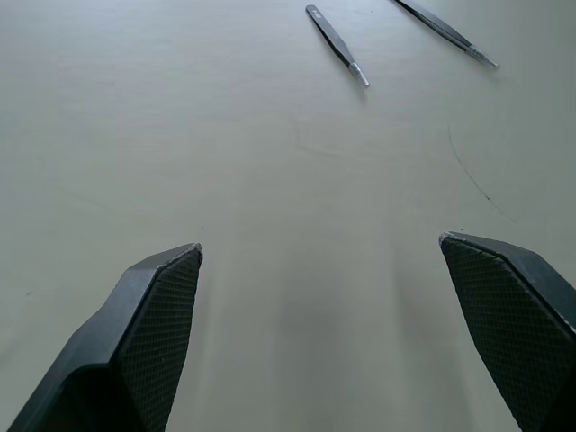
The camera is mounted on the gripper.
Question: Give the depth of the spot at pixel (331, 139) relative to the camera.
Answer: 7.0 in

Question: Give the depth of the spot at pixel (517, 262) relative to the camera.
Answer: 2.8 in

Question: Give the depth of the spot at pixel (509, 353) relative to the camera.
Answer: 2.8 in

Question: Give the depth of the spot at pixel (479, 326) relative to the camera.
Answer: 3.3 in

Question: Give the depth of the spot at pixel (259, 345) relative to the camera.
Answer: 4.6 in

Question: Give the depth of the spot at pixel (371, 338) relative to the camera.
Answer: 4.7 in

